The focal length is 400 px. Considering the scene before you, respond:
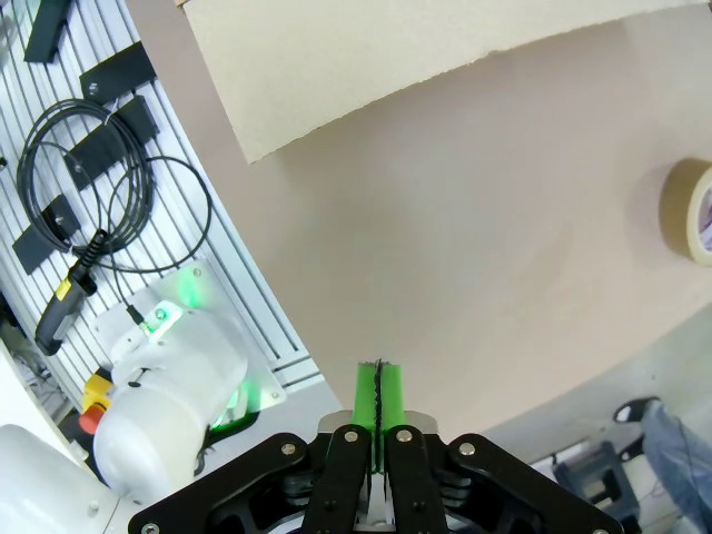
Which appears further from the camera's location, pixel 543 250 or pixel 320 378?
pixel 320 378

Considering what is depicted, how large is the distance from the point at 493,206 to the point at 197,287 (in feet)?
1.260

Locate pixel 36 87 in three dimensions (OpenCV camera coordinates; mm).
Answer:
(-479, -284, 411)

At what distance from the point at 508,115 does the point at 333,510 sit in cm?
33.2

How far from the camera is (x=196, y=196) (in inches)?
18.93

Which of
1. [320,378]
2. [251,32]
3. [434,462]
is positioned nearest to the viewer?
[434,462]

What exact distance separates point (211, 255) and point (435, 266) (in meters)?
0.302

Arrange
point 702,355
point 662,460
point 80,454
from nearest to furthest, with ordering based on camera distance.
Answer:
point 80,454, point 662,460, point 702,355

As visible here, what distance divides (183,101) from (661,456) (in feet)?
6.058

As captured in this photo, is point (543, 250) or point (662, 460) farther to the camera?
point (662, 460)

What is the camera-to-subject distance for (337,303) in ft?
1.212

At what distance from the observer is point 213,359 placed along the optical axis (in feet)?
1.535

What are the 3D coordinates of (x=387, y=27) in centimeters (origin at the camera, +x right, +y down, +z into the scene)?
(1.5, -12.8, 17.8)

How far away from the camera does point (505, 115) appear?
0.313 meters

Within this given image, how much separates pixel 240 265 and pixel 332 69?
0.367 meters

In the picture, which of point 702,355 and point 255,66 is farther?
point 702,355

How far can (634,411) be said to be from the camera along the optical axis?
141.8 centimetres

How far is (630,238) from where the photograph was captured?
35.1cm

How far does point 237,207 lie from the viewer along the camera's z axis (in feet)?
1.108

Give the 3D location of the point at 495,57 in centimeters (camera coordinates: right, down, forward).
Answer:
(11.8, -18.9, 29.6)

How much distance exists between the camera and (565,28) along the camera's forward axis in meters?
0.165

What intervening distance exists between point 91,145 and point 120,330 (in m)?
0.271

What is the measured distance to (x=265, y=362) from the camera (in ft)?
1.828
